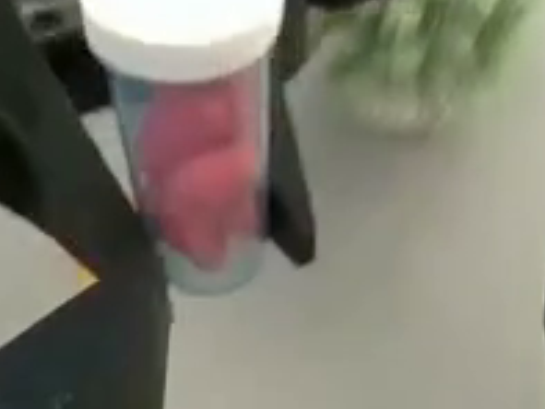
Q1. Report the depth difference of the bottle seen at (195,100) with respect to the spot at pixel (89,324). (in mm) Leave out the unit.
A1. 26

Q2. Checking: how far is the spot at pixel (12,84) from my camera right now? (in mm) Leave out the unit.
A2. 161

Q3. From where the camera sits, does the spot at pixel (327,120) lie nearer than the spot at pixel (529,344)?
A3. No

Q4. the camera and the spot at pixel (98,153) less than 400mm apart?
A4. Yes

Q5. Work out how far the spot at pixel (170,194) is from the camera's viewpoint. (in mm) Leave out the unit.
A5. 131

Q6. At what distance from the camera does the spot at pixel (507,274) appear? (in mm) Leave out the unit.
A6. 526

